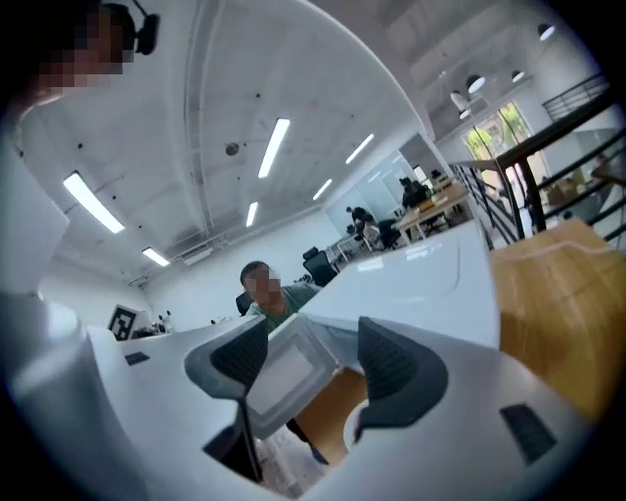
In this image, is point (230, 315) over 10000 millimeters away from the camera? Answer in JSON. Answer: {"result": false}
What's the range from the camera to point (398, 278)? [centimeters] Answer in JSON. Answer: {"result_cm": 26}
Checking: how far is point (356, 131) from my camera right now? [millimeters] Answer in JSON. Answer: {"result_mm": 4160}
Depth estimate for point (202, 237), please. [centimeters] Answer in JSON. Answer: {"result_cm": 394}
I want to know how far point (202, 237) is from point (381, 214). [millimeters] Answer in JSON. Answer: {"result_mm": 6132}
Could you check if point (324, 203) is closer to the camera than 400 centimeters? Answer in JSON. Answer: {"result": false}
